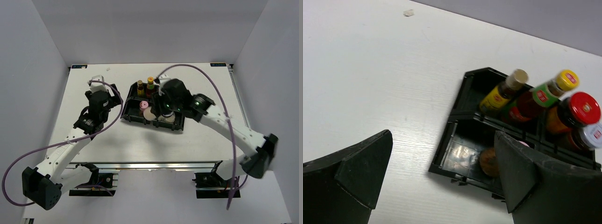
Relative to the end effector, the red-lidded jar at pixel (x=576, y=112) falls on the right.
The approach-axis offset between the TCP and the red-lidded jar at pixel (x=576, y=112) is 12.8 cm.
Distance from the fingertips to the tray at pixel (x=457, y=100): 25.4 cm.
The straight-line distance between the gripper tips and the silver-lidded jar at pixel (x=594, y=136) is 36.9 cm.
